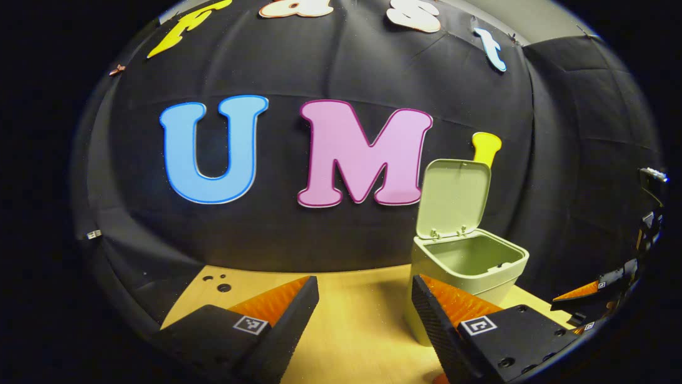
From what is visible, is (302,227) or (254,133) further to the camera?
(302,227)

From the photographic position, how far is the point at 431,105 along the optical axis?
497 millimetres

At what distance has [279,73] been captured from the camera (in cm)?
40.2

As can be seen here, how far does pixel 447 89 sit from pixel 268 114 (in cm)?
53.6

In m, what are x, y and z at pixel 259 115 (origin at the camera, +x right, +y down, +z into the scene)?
(-0.205, -0.209, 0.428)

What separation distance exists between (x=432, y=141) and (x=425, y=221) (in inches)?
11.27

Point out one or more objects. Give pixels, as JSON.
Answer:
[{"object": "bin", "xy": [470, 272]}]

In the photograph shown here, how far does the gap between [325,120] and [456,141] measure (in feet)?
1.36

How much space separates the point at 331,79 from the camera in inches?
17.04

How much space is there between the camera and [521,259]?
0.24 m

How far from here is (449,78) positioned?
18.71 inches

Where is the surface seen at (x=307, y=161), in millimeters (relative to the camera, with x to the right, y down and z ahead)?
(-85, -87, 489)

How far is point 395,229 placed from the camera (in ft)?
1.98

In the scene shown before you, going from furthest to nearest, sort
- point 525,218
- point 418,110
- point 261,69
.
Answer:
point 525,218 > point 418,110 > point 261,69

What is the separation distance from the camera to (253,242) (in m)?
0.53

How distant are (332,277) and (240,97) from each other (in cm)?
67.4

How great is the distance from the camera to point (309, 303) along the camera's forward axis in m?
0.12

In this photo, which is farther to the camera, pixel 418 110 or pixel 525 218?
pixel 525 218
